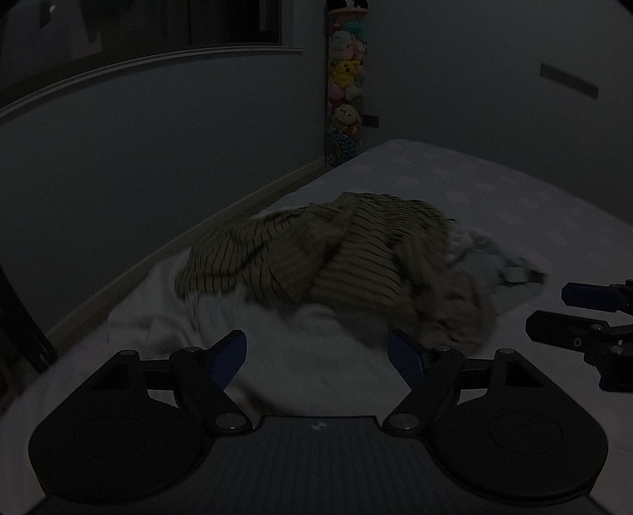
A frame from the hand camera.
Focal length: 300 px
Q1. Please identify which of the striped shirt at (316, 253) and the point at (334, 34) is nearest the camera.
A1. striped shirt at (316, 253)

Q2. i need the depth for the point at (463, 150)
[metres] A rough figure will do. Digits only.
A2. 1.6

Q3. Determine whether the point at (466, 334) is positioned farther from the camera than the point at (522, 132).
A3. nope

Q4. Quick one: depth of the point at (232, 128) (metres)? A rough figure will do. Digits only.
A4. 1.3

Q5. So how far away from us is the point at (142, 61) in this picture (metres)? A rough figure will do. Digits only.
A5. 0.8

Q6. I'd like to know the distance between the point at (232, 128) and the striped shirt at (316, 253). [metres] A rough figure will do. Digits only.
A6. 1.3

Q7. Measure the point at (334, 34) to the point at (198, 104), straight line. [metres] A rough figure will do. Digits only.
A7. 1.1

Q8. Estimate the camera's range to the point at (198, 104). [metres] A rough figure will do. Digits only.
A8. 1.1

